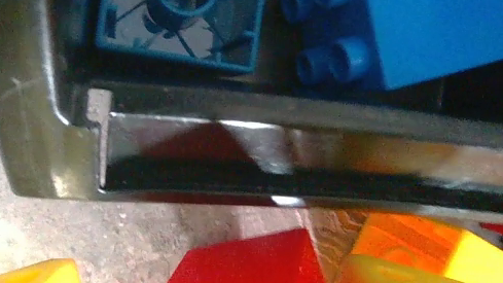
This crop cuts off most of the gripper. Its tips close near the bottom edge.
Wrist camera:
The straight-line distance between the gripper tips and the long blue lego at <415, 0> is 2.9 inches.
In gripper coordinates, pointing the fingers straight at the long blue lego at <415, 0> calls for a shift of 1.6 inches to the right and 2.4 inches up.
